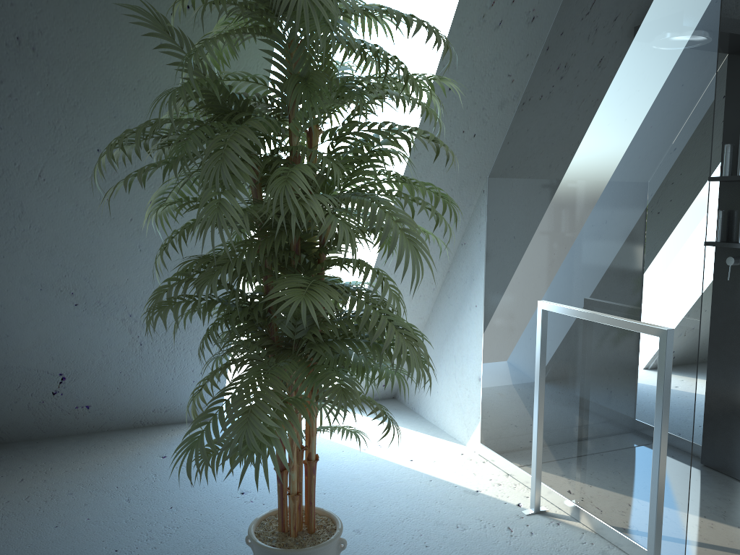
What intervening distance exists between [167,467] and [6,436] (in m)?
0.94

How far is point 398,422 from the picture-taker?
3658 mm

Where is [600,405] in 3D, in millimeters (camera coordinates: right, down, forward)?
(858, 478, 2388)

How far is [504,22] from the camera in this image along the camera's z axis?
2.50 meters

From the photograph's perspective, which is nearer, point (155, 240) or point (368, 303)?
point (368, 303)

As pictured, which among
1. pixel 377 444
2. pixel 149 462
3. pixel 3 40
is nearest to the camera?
pixel 3 40

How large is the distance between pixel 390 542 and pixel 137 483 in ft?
3.95

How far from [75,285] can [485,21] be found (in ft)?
6.59

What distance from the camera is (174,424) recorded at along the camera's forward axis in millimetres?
3591

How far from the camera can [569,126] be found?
2495 mm

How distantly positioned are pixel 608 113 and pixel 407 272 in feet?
4.43

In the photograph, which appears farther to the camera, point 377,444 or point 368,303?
point 377,444

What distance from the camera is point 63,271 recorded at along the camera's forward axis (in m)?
2.68

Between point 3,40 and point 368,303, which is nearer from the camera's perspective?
point 368,303

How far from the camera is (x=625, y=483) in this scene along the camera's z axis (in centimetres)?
228

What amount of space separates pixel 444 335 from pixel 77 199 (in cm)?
194

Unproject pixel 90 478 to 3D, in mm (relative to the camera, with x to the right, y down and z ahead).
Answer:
(-1252, 902, 2872)

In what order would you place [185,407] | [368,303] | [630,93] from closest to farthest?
[368,303]
[630,93]
[185,407]

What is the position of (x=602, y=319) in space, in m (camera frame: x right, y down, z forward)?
(0.79, 0.14, 2.18)

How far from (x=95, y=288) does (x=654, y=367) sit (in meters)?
2.25

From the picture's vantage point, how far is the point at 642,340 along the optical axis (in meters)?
2.19

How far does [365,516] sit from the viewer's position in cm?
254

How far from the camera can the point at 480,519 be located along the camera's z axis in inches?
99.3
